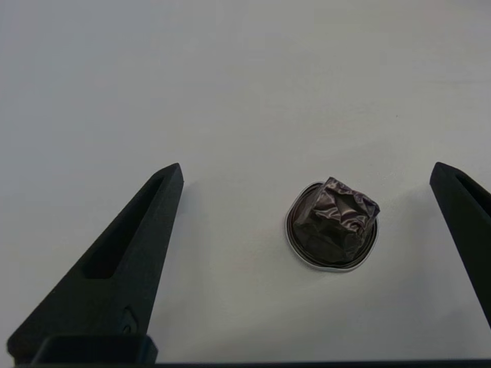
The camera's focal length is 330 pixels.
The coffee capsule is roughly 3.4 cm across.
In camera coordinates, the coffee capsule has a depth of 10.6 cm.
